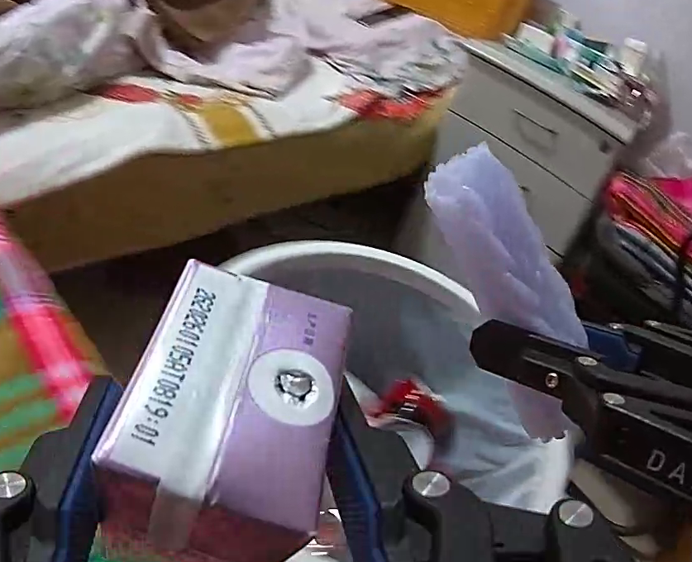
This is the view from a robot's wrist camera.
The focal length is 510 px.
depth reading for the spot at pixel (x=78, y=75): 61.7 centimeters
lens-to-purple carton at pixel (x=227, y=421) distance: 7.7 centimeters
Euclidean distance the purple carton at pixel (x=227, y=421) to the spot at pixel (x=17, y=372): 18.4 centimeters
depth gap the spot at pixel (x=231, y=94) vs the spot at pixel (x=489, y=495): 50.9 centimeters
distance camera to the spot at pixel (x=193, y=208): 71.7 centimeters
